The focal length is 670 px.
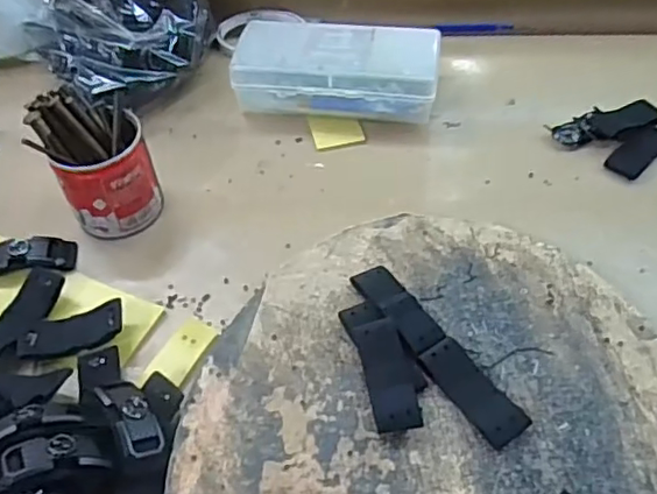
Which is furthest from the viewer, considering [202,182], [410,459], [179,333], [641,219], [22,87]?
[22,87]

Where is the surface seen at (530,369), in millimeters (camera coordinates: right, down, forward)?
(117, 71, 386)

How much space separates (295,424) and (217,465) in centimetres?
4.7

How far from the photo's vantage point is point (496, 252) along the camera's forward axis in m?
0.444

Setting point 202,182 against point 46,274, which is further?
point 202,182

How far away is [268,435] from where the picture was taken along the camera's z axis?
366 millimetres

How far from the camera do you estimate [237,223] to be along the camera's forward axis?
1.614 ft

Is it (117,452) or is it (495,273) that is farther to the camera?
(495,273)

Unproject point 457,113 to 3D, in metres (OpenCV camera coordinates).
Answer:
(0.108, -0.111, 0.558)

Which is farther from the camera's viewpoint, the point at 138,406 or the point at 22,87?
the point at 22,87

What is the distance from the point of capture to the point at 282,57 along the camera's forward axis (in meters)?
0.537

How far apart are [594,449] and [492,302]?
10.4 centimetres

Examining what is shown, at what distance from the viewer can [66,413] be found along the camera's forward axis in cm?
35.8

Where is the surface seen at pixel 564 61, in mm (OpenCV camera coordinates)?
(221, -174, 625)

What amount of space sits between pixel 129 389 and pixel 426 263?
200mm

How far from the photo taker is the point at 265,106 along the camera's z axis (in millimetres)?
559

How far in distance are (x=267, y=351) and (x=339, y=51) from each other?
0.868 feet

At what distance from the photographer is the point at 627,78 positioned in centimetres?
59.1

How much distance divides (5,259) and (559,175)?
41.0 centimetres

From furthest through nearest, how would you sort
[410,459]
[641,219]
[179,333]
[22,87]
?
[22,87] > [641,219] > [179,333] > [410,459]

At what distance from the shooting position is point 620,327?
40.0cm

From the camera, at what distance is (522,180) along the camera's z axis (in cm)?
51.0
